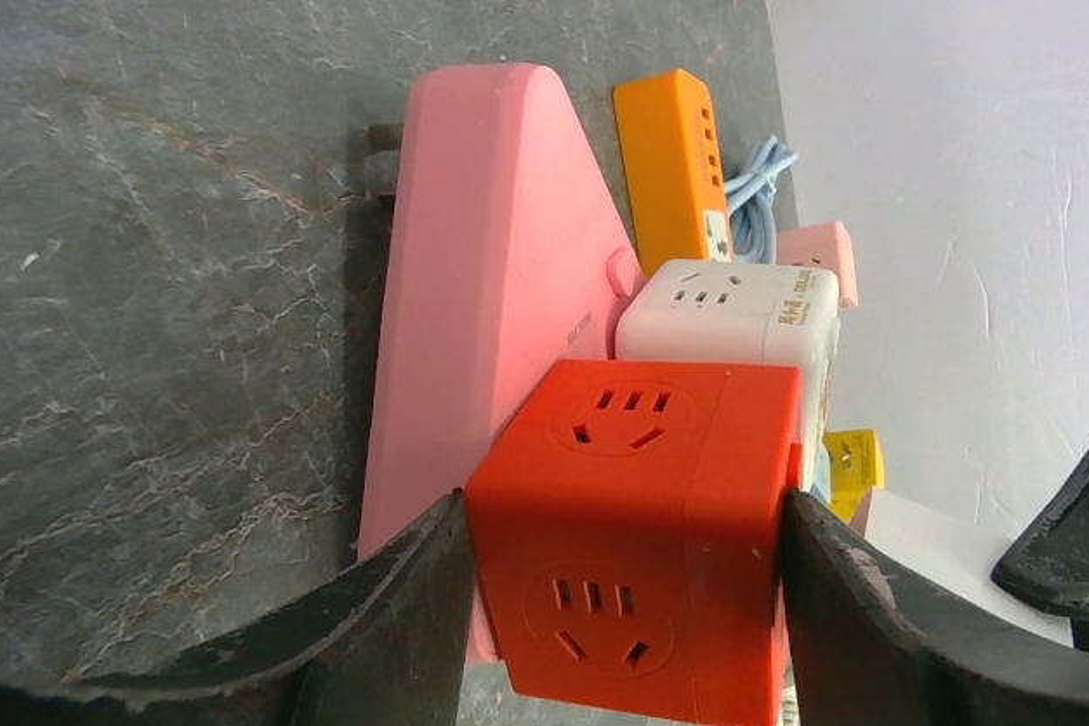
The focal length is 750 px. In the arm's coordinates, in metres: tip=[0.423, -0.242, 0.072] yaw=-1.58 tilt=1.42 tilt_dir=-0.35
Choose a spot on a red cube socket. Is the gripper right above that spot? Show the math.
Red cube socket: at (624, 494)
Where the gripper would land: (377, 536)
Error right in the picture ~ -0.016 m (measured in the arm's xy plane; from this camera angle, the point appears right of the landing spot)
Error up in the picture ~ 0.000 m
Picture right, in the arm's axes = (cos(yaw), sin(yaw)) = (cos(-1.58), sin(-1.58)) = (-0.009, -1.000)
Picture up, in the arm's axes = (-sin(yaw), cos(yaw)) = (1.000, -0.009)
Move = error right * picture right + error up * picture up = -0.016 * (-0.009, -1.000) + 0.000 * (1.000, -0.009) = (0.000, 0.016) m
Goal = tip + move = (0.423, -0.242) + (0.000, 0.016) = (0.423, -0.226) m
Distance to move = sqrt(0.000**2 + 0.016**2) = 0.016 m
Lined up (within 0.02 m)? 0.016 < 0.02, so yes
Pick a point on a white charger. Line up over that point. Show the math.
White charger: at (747, 313)
Where the gripper would land: (377, 536)
Error right in the picture ~ 0.045 m
Error up in the picture ~ 0.060 m
Picture right, in the arm's axes = (cos(yaw), sin(yaw)) = (cos(-1.58), sin(-1.58)) = (-0.009, -1.000)
Picture up, in the arm's axes = (-sin(yaw), cos(yaw)) = (1.000, -0.009)
Move = error right * picture right + error up * picture up = 0.045 * (-0.009, -1.000) + 0.060 * (1.000, -0.009) = (0.060, -0.046) m
Goal = tip + move = (0.423, -0.242) + (0.060, -0.046) = (0.483, -0.288) m
Distance to move = sqrt(0.060**2 + (-0.046)**2) = 0.076 m
Lined up to begin with (within 0.02 m)? 0.076 >= 0.02, so no
